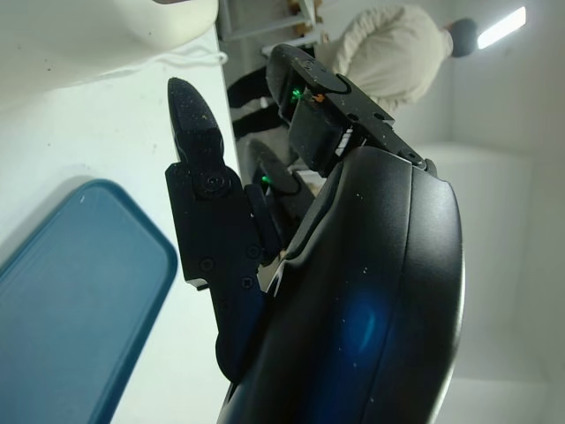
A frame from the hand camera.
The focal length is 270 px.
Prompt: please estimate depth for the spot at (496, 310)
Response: Approx. 3330 mm

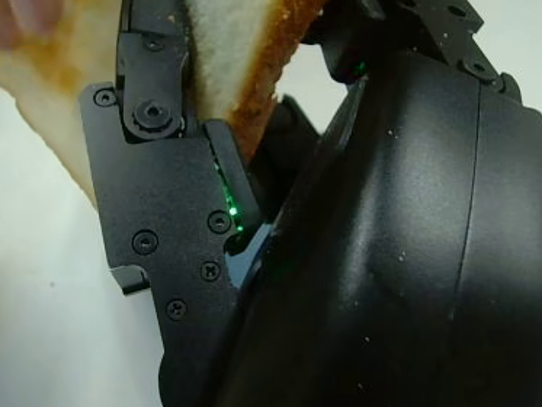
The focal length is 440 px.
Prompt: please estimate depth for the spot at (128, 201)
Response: Approx. 73 mm

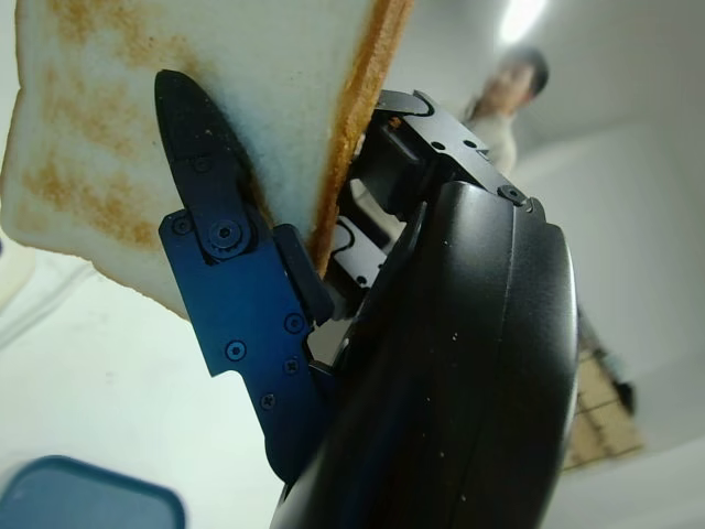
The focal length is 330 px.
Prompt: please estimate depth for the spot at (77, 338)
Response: Approx. 341 mm

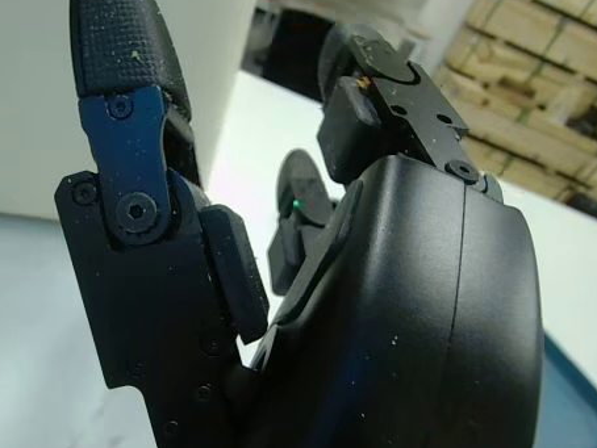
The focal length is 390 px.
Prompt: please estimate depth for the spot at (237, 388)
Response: Approx. 66 mm

